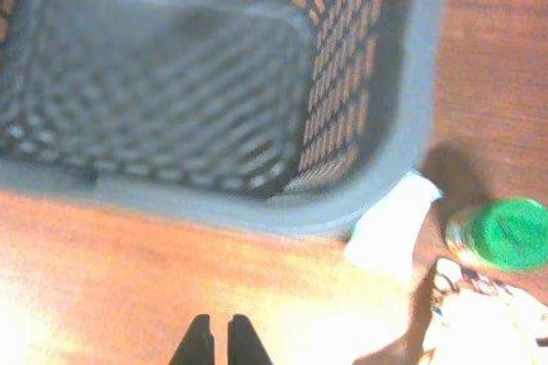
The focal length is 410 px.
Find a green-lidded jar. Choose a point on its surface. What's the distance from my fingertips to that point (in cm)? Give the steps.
Where the fingertips would meet: pixel (222, 335), depth ≈ 9.5 cm
Green-lidded jar: pixel (501, 235), depth ≈ 37.4 cm
Ahead = object depth − fingertip depth = 37.4 − 9.5 = 27.9 cm
Right of the fingertips ≈ 25.5 cm
Down from the fingertips ≈ 1.2 cm
Total distance = √(ahead² + right² + down²) = √(27.9² + 25.5² + 1.2²) = 37.8 cm
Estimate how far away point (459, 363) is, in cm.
42.2
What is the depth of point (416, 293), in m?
0.450
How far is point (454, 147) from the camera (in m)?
0.470
